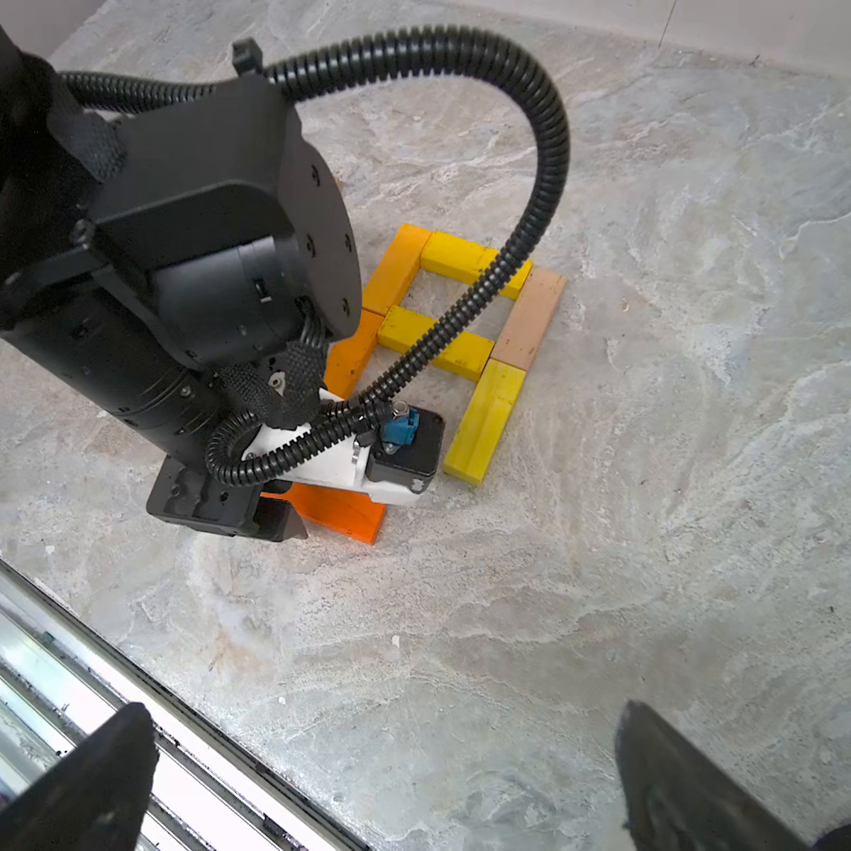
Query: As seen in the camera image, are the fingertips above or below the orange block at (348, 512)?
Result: In the camera image, the fingertips are below the orange block at (348, 512).
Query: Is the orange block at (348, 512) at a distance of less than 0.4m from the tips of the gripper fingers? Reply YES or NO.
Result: YES
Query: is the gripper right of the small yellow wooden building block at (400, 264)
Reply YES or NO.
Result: NO
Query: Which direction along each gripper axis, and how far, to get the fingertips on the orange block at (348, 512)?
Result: It's 0.9in to the left, 3.9in down and 8.8in forward in the gripper's frame.
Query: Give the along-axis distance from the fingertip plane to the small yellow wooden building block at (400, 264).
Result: 14.5in along the approach axis.
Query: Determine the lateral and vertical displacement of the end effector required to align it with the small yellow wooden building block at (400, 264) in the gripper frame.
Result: It's 0.6in to the right and 1.6in up.
